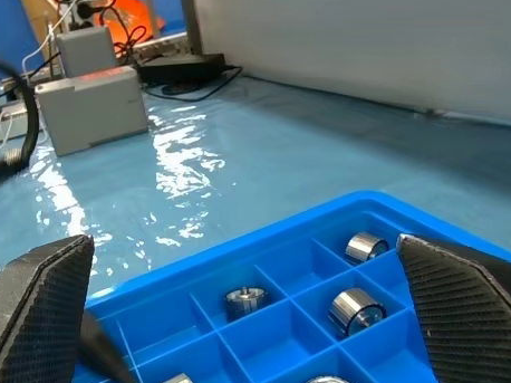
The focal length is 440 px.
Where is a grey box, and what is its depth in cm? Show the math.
Position in the image: (86, 50)
Opposite edges: (62, 57), (112, 44)
Size in the image = √((112 − 62)² + (57 − 44)²) = 52 px
Real size ≈ 10.5 cm
Distance = focal length × real size / size in the image = 440 × 10.5 / 52 = 88.8 cm
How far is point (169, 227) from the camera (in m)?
0.490
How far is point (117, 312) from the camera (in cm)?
29.6
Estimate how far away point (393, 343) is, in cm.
26.0
